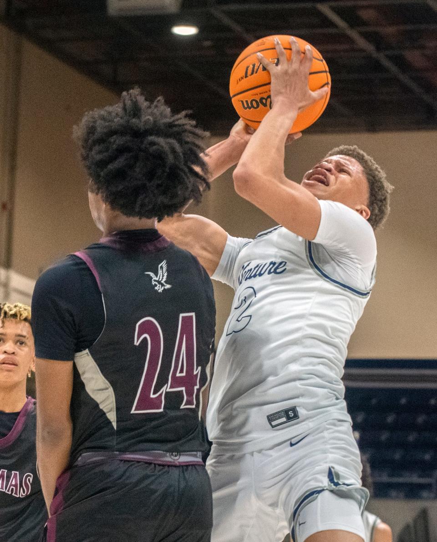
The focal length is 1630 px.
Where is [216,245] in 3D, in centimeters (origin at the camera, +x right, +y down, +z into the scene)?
(-1, -10, 616)

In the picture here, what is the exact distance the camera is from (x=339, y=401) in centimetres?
512

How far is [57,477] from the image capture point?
150 inches

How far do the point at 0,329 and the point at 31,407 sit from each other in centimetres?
41

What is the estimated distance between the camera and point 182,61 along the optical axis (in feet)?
56.7

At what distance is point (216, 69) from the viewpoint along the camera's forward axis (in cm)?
1763

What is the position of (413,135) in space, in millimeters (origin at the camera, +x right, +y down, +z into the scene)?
(2235, -1555, 18721)

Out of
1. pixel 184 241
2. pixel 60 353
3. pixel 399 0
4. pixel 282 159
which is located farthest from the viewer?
pixel 399 0

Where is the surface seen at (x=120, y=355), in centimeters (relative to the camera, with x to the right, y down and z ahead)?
(-23, 20, 377)

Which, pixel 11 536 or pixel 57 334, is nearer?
pixel 57 334

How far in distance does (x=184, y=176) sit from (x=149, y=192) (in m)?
0.12

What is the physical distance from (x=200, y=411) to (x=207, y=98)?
15.2 meters

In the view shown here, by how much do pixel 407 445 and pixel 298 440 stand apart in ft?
48.5

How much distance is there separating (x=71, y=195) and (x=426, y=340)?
14.3 ft

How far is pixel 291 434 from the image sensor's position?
494 cm

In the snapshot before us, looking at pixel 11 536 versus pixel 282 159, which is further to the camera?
pixel 11 536

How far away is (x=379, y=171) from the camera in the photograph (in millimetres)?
5977

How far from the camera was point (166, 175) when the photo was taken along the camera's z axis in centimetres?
394

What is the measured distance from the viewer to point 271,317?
5.24 m

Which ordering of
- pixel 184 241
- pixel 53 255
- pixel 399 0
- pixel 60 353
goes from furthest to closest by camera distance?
pixel 53 255
pixel 399 0
pixel 184 241
pixel 60 353

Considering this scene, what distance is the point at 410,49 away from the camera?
16.0 m

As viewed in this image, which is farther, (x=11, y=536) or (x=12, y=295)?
(x=12, y=295)

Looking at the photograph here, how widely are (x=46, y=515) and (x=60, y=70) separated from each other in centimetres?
1077
